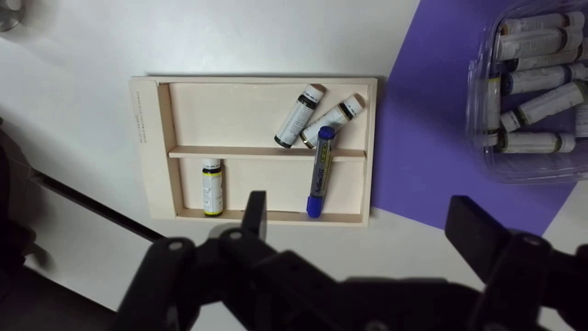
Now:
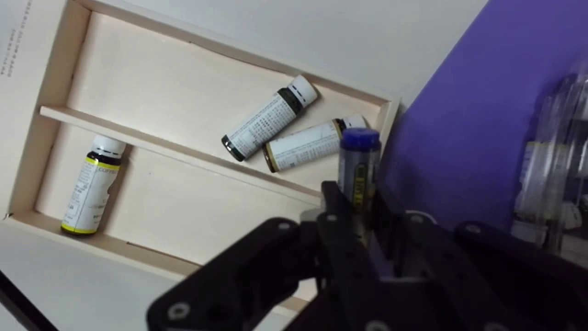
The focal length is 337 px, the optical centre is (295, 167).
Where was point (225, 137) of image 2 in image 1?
[275, 136]
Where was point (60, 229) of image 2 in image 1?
[204, 214]
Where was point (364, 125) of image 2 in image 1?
[359, 104]
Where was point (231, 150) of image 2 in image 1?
[281, 143]
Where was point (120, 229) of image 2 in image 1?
[233, 204]
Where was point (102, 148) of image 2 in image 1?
[209, 166]
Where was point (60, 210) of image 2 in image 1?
[199, 204]
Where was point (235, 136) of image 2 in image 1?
[282, 136]
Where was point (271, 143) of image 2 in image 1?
[304, 132]
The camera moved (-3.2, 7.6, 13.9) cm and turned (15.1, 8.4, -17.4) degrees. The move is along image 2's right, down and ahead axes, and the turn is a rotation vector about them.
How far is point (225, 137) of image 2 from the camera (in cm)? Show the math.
In image 1: (275, 136)
Lens distortion: small
Corrected for the turn = (275, 136) rotated by (-15.1, -8.4, 17.4) degrees = (222, 212)
Parallax in y = 212 - 137 = 75 px
Pixels from centre = 212 - 167 = 45 px
Depth = (focal length * move down - pixels from centre * move ahead) / parallax = (337 * 7.6 - 45 * 13.9) / 75 = (2561.2 - 625.5) / 75 = 1935.7 / 75 = 25.8 cm
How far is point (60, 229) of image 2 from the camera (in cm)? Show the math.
In image 1: (204, 214)
Lens distortion: small
Corrected for the turn = (204, 214) rotated by (-15.1, -8.4, 17.4) degrees = (115, 272)
Parallax in x = 115 - 60 = 55 px
Pixels from centre = 115 - 295 = -180 px
Depth = (focal length * move right - pixels from centre * move ahead) / parallax = (337 * (-3.2) - (-180) * 13.9) / 55 = (-1078.4 - (-2502)) / 55 = 1423.6 / 55 = 25.9 cm
